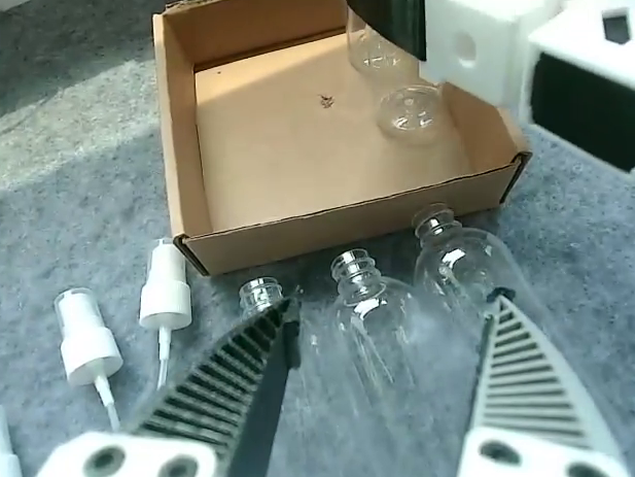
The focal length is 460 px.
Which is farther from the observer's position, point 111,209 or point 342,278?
point 111,209

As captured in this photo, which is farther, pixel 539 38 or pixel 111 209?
pixel 111 209

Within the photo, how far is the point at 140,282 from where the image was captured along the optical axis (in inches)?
9.19

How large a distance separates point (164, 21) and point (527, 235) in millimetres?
224

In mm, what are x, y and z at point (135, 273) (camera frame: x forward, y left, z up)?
(236, 93, -18)

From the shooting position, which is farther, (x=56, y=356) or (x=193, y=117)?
(x=193, y=117)

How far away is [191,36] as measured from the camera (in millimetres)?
274

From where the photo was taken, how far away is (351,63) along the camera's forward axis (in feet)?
0.918

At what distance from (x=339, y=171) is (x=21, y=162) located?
0.193 meters

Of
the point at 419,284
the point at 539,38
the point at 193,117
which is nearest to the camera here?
the point at 539,38

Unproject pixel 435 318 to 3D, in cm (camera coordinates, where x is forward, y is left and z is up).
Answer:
(20.8, -5.3, -3.6)

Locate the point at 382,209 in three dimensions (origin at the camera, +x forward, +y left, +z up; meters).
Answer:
(0.200, -0.028, 0.012)

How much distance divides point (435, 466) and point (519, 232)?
11.1 centimetres

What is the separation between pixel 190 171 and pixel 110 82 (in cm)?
11.9

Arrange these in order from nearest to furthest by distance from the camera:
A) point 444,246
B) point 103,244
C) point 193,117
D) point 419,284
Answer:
1. point 444,246
2. point 419,284
3. point 103,244
4. point 193,117

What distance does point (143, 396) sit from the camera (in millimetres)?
208

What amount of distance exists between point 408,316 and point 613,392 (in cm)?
8.5

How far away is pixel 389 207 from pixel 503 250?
0.202 ft

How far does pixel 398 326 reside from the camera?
208 mm

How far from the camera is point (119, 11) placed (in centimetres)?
33.1

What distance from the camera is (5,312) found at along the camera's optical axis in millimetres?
235

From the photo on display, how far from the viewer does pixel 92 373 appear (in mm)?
204

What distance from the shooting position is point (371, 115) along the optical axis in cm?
26.0
